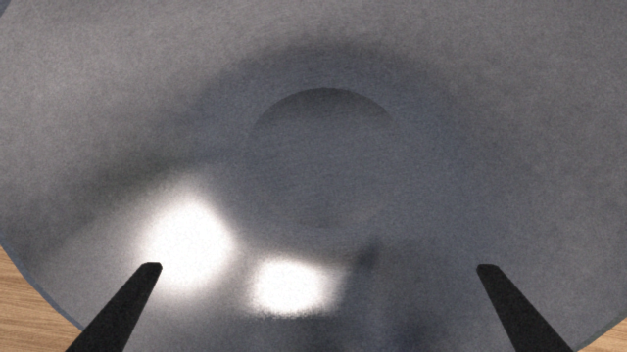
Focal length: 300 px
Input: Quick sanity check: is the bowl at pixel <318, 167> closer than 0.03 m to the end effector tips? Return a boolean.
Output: false
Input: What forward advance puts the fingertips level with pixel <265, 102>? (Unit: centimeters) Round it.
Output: around 6 cm
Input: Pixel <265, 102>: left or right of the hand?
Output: left
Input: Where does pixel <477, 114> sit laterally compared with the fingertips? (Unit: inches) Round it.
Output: right by 2 in
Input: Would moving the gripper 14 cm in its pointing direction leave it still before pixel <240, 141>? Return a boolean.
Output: false
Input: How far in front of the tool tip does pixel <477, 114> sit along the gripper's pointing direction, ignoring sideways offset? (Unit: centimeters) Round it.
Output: around 4 cm
